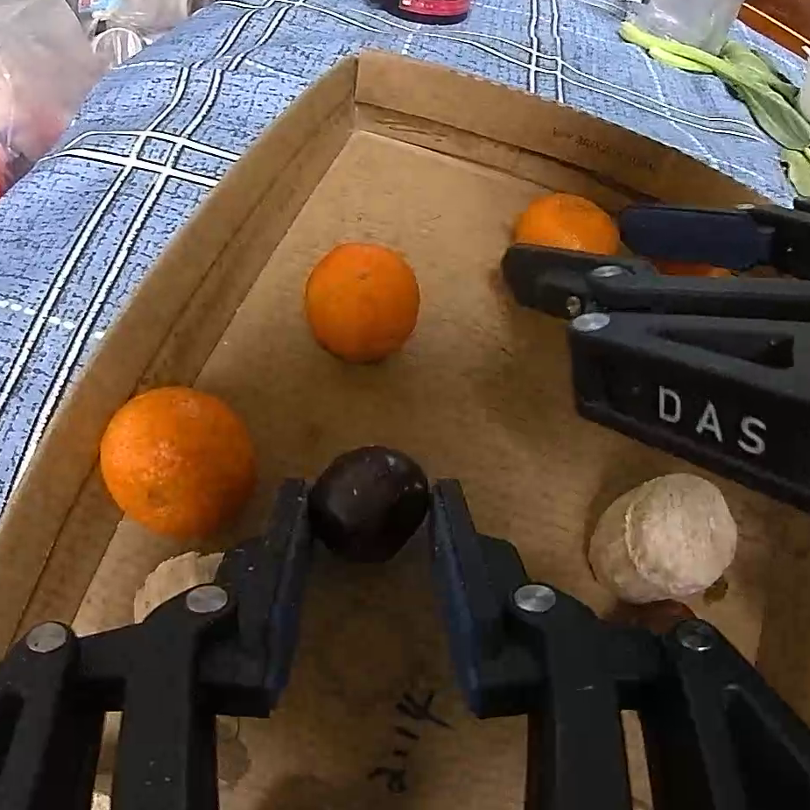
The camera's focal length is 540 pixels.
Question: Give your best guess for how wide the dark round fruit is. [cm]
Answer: 2.8 cm

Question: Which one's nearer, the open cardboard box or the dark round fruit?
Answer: The dark round fruit

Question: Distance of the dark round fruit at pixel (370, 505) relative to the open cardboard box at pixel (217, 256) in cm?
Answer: 8.1 cm

